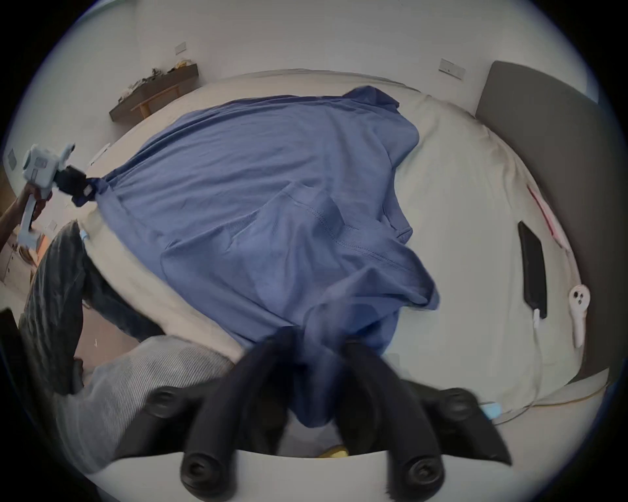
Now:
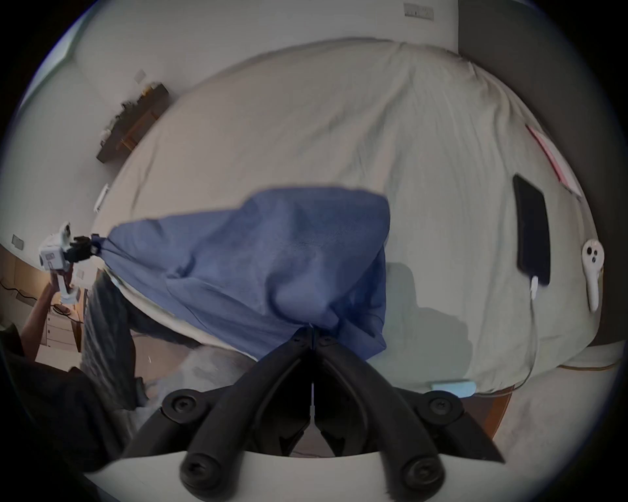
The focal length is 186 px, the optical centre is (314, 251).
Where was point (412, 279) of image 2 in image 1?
[442, 295]
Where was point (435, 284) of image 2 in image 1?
[462, 303]
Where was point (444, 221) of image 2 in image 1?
[467, 245]
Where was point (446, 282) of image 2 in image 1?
[471, 303]
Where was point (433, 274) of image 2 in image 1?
[460, 292]
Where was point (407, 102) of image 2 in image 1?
[432, 141]
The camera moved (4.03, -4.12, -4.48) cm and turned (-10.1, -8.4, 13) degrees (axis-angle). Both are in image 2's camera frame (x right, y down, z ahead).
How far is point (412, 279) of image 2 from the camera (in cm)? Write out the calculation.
Match in image 1: (442, 295)
Lens distortion: too large to triangulate
Depth ≈ 16.8 cm
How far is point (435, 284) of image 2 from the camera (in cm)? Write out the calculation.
Match in image 1: (462, 303)
Lens distortion: too large to triangulate
Depth ≈ 16.1 cm
